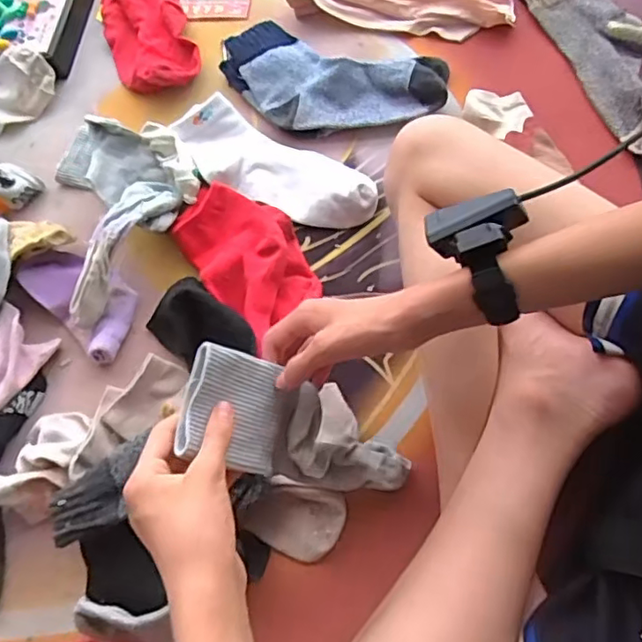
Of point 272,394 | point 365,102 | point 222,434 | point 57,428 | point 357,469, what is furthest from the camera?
point 365,102

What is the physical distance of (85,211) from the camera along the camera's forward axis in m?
0.68

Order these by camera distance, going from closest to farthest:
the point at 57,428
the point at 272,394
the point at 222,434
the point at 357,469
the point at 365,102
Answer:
the point at 222,434
the point at 272,394
the point at 357,469
the point at 57,428
the point at 365,102

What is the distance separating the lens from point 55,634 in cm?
54.4

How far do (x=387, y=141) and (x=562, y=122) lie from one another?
19.2 cm

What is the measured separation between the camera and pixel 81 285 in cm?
57.7

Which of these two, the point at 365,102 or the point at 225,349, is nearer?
the point at 225,349

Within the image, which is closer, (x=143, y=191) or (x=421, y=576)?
(x=421, y=576)

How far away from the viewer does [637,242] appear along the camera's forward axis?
36.2 centimetres

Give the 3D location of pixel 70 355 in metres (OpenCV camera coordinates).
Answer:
(-0.245, 0.028, 0.613)

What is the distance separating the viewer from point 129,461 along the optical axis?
0.53m

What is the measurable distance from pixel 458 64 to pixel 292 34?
21.1 centimetres

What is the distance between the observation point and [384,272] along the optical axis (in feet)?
1.95

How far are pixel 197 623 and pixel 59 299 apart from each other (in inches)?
14.96

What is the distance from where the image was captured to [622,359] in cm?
45.0

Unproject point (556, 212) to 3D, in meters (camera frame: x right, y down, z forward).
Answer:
(0.196, -0.090, 0.472)

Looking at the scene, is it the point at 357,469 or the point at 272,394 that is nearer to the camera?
the point at 272,394

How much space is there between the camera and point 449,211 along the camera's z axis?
0.41 meters

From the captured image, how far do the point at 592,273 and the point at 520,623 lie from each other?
0.761 ft

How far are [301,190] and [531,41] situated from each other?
327 millimetres

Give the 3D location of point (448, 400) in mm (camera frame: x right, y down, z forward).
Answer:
(107, 62, 505)

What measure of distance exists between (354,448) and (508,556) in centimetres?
13.9

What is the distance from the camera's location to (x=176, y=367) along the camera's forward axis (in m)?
0.58
